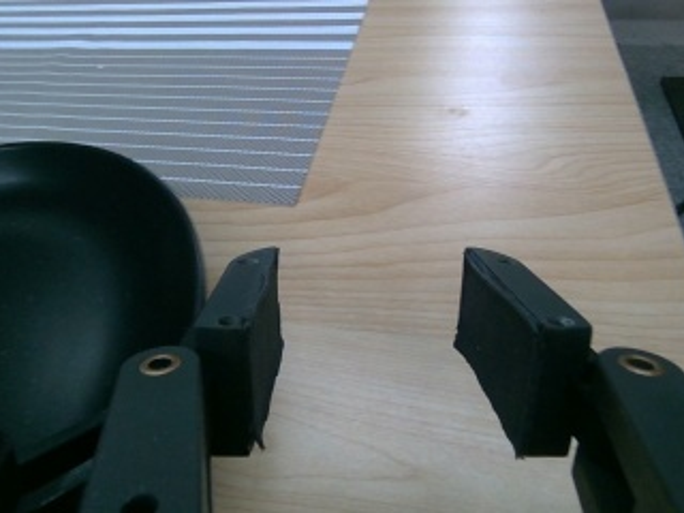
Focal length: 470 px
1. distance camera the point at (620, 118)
0.248 m.
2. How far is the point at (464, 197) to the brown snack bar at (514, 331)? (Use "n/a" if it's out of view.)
n/a
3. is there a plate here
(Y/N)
Y.
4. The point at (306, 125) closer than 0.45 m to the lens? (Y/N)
Y.
